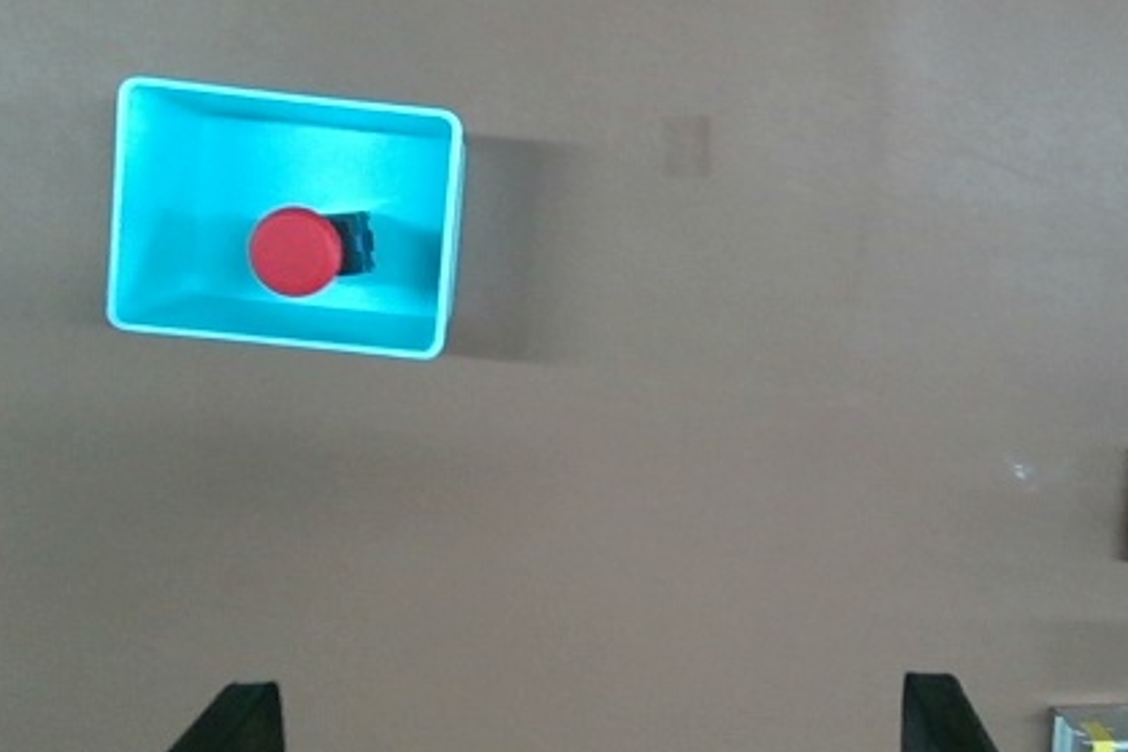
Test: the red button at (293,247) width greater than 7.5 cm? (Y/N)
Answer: N
